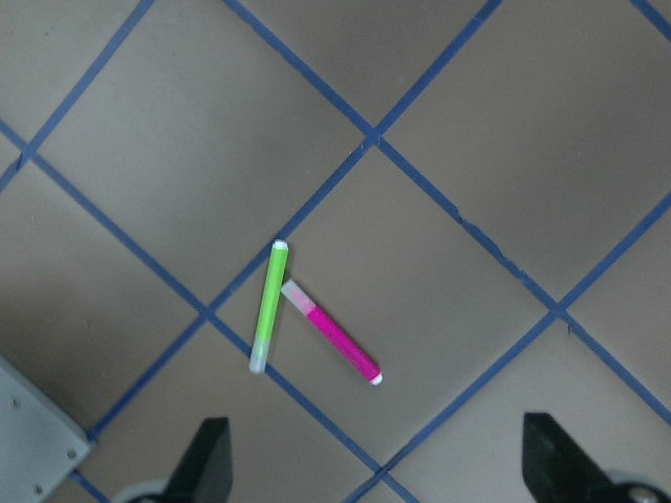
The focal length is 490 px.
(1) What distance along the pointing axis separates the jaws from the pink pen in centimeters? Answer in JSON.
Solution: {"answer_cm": 30.6}
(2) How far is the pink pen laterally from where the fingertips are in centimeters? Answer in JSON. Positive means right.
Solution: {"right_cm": -1.3}
